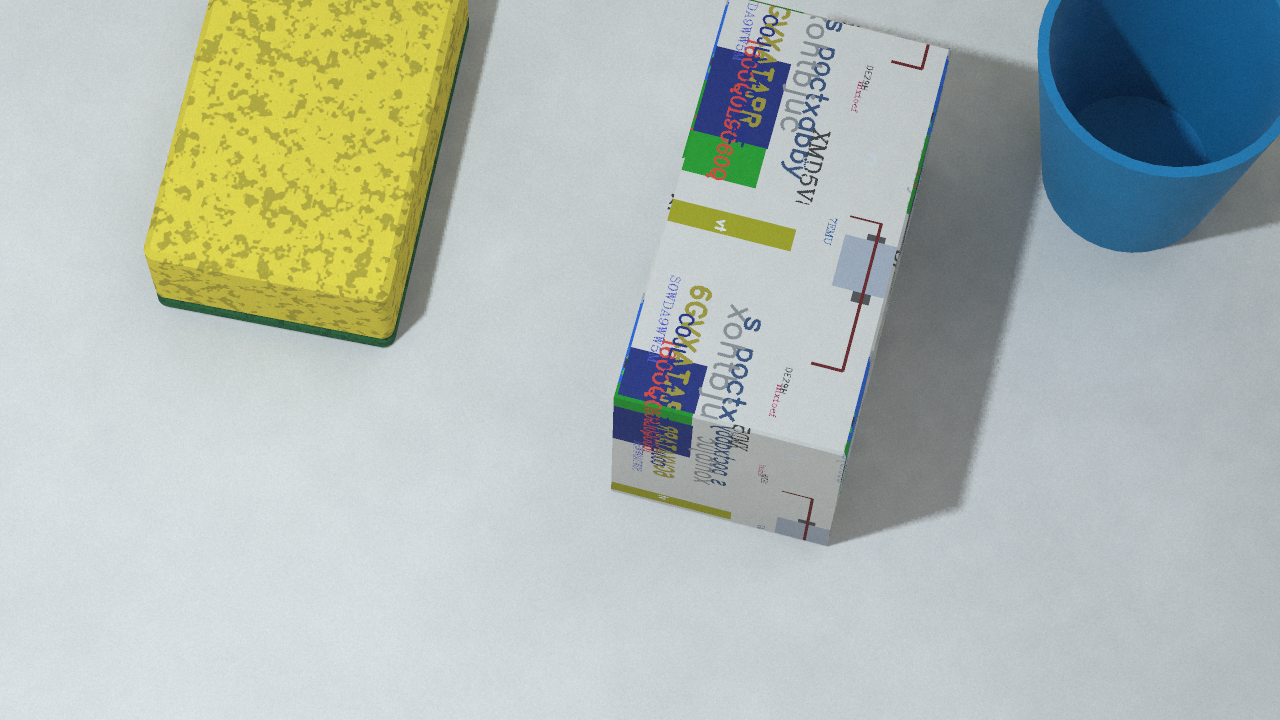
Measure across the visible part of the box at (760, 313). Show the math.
True size ≈ 14.1 cm
Edge pixels: (708, 515), (836, 21)
Size in the image = √((836 − 708)² + (515 − 21)²) = 510 px
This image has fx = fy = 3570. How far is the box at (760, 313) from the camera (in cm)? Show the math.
Distance = focal length × true size ÷ size in the image = 3570 × 14.1 ÷ 510 = 98.7 cm
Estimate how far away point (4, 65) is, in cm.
103.6
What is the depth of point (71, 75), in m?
1.04
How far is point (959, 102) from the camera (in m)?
1.04
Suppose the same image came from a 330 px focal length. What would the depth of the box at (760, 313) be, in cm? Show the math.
Distance = focal length × true size ÷ size in the image = 330 × 14.1 ÷ 510 = 9.1 cm
